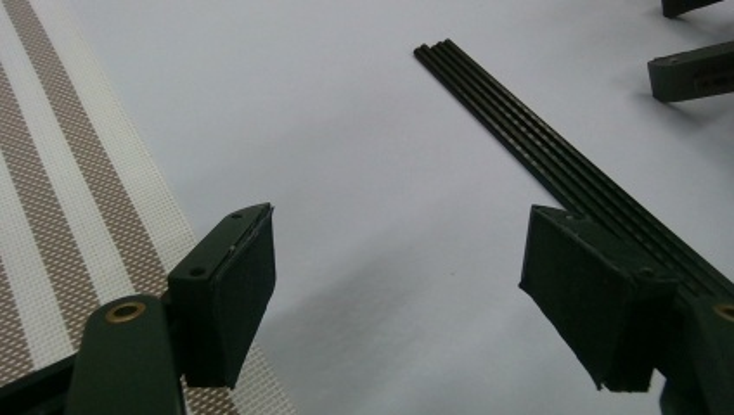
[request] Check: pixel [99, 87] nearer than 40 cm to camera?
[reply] Yes.
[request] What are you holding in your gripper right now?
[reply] Nothing, the gripper is empty.
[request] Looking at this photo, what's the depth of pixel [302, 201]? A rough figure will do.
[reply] 15 cm.
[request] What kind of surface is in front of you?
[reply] It is a plain, pale whitish-grey surface.
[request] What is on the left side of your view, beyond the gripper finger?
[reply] It is a woven mat with brown and off-white stripes.
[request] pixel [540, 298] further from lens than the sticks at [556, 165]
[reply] No.
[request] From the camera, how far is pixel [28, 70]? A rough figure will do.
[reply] 18 cm.
